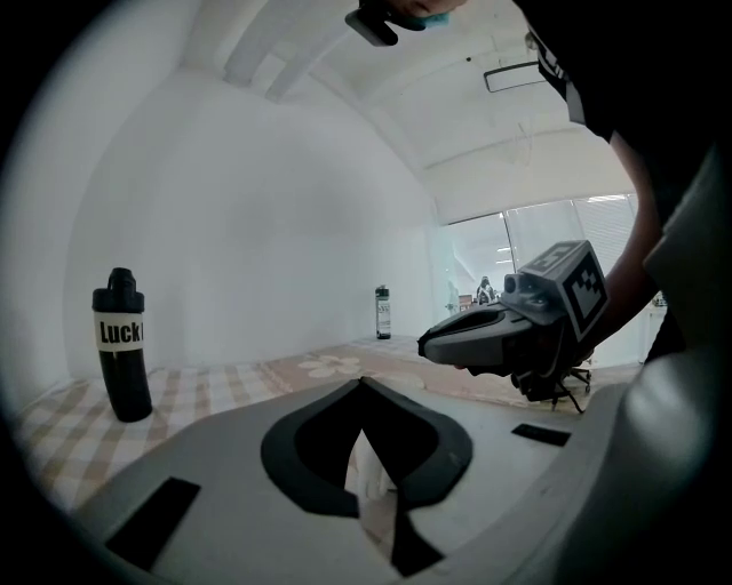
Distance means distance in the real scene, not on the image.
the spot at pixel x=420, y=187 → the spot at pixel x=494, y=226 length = 145 cm
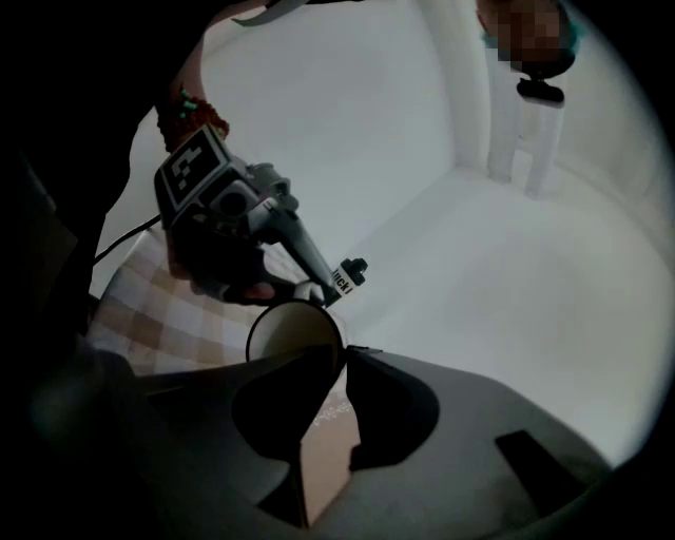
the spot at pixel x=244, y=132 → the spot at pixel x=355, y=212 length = 53 cm
